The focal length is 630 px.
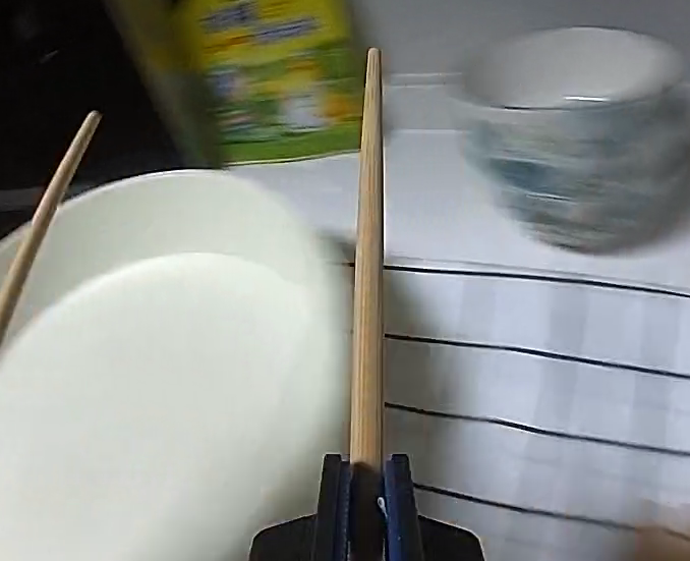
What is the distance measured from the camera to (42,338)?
37.8cm

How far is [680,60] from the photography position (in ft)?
1.14

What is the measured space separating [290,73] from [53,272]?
216 mm

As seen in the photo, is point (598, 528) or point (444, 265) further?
point (444, 265)

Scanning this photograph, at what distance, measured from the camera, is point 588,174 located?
0.28 m

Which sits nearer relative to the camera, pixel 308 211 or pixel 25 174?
pixel 308 211

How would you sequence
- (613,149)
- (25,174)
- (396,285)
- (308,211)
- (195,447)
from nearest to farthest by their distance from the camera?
(613,149) → (195,447) → (396,285) → (308,211) → (25,174)

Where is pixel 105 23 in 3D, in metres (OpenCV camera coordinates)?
(-0.166, -0.181, 0.387)

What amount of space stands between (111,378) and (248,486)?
11.8 centimetres

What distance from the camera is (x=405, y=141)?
18.06 inches

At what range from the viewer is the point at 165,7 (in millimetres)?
419

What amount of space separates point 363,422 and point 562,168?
195mm

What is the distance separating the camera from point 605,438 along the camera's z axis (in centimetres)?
26.1

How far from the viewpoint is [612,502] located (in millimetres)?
240

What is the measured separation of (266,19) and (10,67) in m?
0.22

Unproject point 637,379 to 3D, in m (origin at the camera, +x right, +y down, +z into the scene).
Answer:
(0.139, 0.045, 0.272)

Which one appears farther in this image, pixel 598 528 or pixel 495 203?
pixel 495 203

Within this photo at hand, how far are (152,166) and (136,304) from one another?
0.16 meters

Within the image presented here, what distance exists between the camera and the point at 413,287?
0.34 m

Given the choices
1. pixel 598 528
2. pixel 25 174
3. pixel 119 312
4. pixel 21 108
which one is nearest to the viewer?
pixel 598 528

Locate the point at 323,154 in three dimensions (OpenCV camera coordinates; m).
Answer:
(-0.017, -0.096, 0.467)

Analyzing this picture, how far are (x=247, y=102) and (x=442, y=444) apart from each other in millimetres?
300

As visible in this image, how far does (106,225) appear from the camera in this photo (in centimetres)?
38.0
